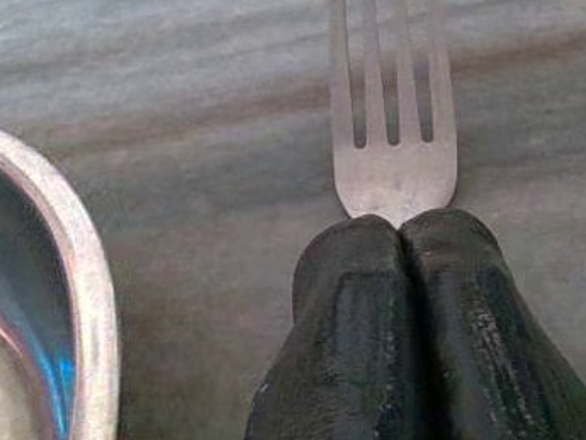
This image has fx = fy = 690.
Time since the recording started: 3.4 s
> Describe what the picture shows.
Two black gripper fingers meet at the neck of a metal fork on a grey streaked surface, with part of a shiny rounded rim at the left edge.
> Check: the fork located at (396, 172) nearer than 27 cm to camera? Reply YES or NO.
YES.
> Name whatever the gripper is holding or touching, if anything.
A metal fork
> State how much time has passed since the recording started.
3.4 s
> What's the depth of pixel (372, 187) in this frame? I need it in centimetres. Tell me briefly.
It's about 11.9 cm away.
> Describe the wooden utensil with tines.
It's metal, not wooden; a silver fork.
